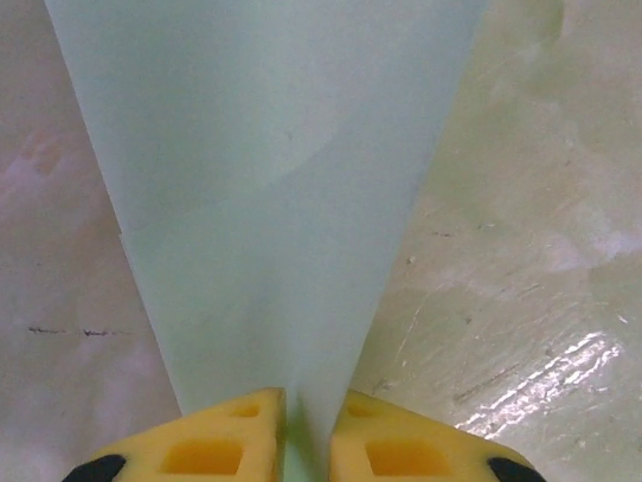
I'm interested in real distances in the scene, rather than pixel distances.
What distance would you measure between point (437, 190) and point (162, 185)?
0.059 meters

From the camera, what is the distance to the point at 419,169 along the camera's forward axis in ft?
0.328

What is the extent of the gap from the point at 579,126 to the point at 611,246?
26mm

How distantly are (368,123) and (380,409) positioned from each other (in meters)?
0.057

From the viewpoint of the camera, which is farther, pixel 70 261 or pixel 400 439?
pixel 70 261

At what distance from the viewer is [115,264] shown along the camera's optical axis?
10.1 centimetres

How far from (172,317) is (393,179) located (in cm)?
5.6

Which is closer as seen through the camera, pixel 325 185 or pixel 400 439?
pixel 400 439

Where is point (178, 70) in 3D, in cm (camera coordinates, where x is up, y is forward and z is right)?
(3.7, 10.0, -3.1)

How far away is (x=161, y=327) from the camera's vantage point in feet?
0.326

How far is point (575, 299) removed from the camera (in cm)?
10.0

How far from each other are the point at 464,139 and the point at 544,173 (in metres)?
0.018

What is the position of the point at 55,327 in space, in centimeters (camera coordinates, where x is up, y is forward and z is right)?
(-1.9, 10.0, -5.9)

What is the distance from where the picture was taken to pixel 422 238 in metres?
0.100

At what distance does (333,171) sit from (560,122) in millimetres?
50

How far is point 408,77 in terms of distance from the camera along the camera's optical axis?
0.100 m

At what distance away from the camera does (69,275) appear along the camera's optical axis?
10.1 cm

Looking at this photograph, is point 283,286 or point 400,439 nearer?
point 400,439

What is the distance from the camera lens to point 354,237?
0.324 feet

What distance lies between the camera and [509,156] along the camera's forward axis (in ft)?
0.330

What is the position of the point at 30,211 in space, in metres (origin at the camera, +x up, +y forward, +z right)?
(0.007, 0.101, -0.065)
